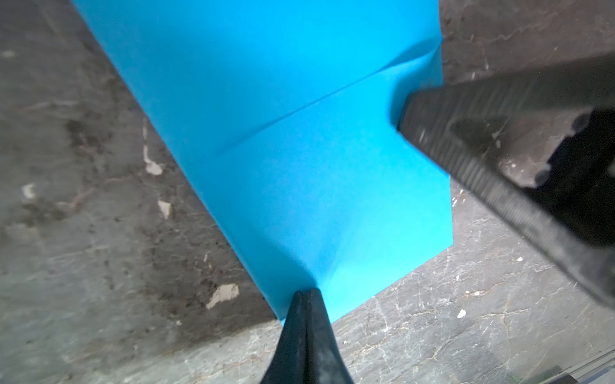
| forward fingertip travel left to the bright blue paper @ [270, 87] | 8 mm |
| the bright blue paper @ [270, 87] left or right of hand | Left |
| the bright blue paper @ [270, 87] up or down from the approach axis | Up |
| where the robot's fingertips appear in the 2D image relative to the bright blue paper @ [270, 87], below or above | Below |
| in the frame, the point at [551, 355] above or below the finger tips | Below |
